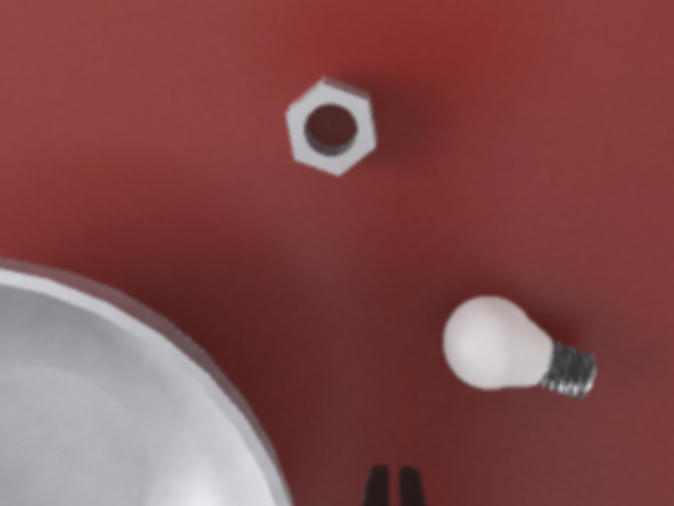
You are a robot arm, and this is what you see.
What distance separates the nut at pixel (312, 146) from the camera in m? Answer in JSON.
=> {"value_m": 0.263}
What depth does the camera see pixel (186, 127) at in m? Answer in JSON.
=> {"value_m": 0.272}
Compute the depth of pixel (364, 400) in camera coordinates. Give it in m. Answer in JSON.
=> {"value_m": 0.292}
